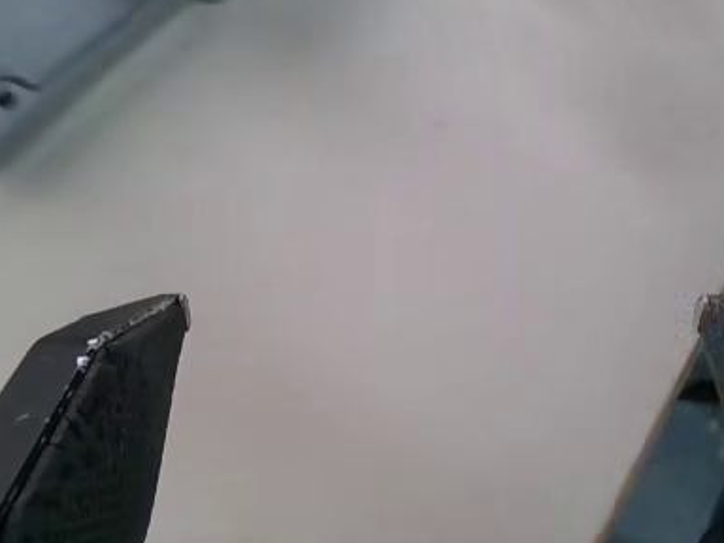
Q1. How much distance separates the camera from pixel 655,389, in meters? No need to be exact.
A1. ~0.22 m.

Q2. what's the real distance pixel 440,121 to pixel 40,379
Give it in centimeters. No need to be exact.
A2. ~17 cm.

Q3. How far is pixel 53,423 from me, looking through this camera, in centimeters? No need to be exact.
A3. ~7 cm.

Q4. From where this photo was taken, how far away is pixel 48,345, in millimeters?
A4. ~76 mm.

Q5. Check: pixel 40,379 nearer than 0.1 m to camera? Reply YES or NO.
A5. YES.

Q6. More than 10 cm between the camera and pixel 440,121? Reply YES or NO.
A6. YES.

